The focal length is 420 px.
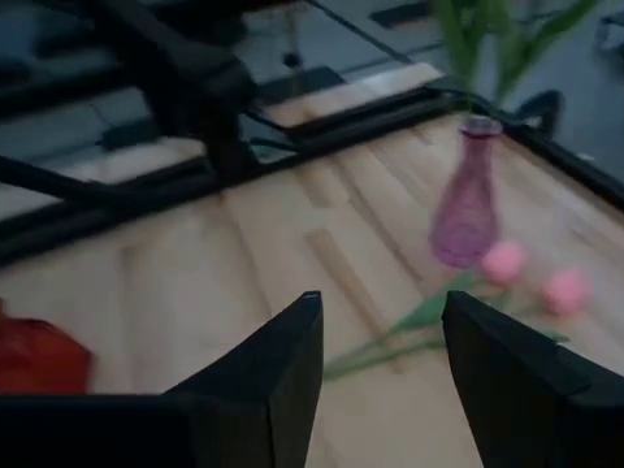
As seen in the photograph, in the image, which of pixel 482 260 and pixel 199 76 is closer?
pixel 482 260

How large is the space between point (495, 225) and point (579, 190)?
16.6cm

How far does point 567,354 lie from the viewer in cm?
6.7

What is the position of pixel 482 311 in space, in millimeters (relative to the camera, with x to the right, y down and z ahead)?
(37, 17, 88)

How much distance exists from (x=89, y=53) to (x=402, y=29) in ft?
9.311

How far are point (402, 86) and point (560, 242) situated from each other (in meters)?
0.390

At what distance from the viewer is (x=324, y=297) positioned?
417 millimetres

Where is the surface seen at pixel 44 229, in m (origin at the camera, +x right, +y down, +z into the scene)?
(-0.322, -0.006, 0.536)

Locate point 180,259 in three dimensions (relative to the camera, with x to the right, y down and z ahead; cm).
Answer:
(-14.7, 2.8, 48.6)

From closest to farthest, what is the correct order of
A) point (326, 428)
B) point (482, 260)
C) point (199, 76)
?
point (326, 428) < point (482, 260) < point (199, 76)

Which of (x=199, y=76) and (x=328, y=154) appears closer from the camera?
(x=199, y=76)

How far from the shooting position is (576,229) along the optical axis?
42.7 centimetres

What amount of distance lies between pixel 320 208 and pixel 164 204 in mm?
200

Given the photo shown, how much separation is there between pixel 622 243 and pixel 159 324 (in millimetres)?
474

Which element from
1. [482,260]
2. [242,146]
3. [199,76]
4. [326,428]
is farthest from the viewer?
[242,146]

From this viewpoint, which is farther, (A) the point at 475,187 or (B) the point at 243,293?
(B) the point at 243,293

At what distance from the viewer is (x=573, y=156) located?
0.495 metres

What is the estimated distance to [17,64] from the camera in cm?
78.4

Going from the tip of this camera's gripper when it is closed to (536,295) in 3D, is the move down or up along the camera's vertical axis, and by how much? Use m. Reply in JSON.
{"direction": "down", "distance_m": 0.040}

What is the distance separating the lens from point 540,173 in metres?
0.498

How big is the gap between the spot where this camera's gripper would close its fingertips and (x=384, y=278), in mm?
319

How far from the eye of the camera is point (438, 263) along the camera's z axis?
42.3 centimetres

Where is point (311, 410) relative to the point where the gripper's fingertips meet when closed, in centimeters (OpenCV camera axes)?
(-2.0, 1.9, -1.8)

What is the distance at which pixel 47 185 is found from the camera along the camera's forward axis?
0.483m

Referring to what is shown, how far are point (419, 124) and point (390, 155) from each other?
3.53 inches

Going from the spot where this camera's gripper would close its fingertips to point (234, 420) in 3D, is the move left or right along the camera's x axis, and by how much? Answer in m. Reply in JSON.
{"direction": "left", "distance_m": 0.029}

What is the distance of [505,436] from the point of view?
7.2 cm
